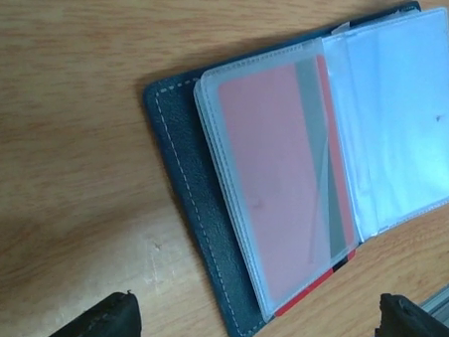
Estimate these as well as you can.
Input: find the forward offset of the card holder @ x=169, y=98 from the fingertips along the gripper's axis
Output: I'd say 4.8 centimeters.
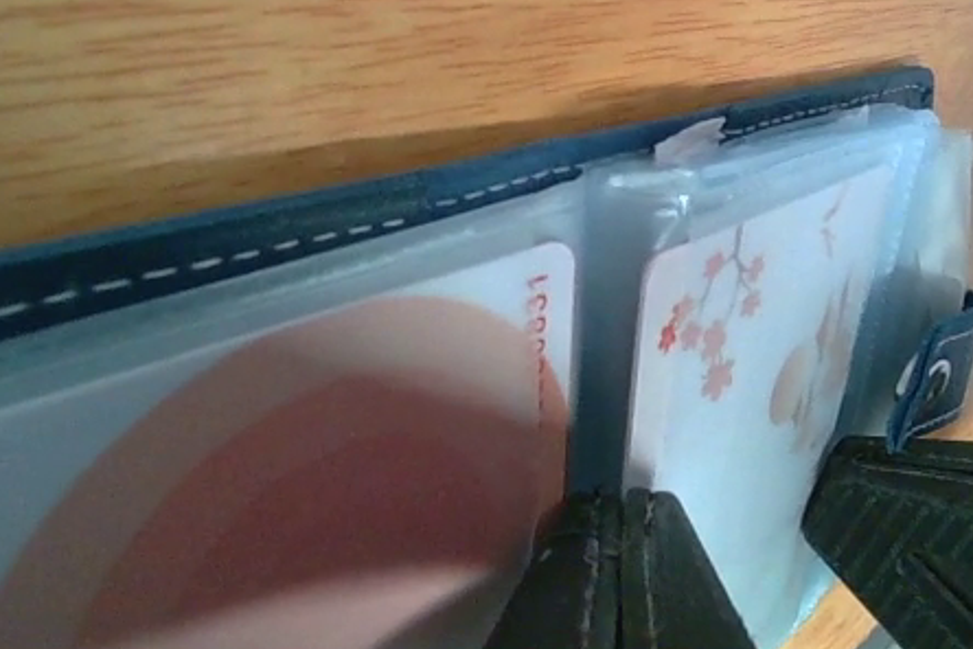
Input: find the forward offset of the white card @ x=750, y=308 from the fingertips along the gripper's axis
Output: I'd say 2.4 centimeters.
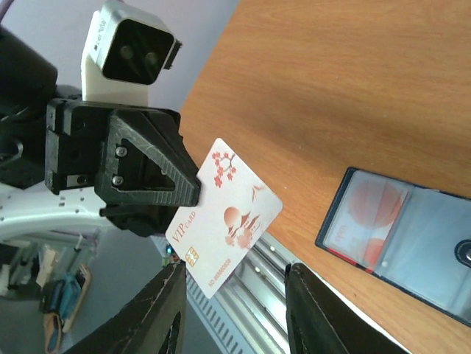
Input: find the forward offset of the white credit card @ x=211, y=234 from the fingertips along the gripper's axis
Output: I'd say 6.5 centimeters.
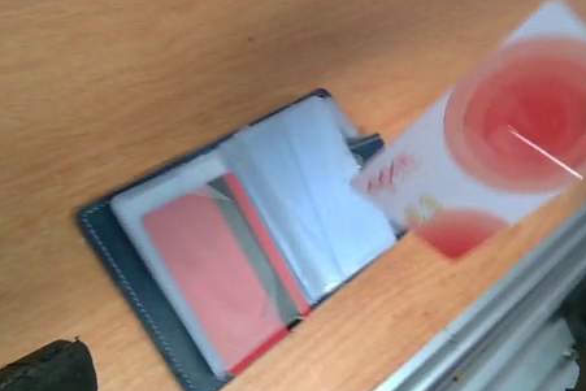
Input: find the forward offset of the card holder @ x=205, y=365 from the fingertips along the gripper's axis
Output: I'd say 10.2 centimeters.
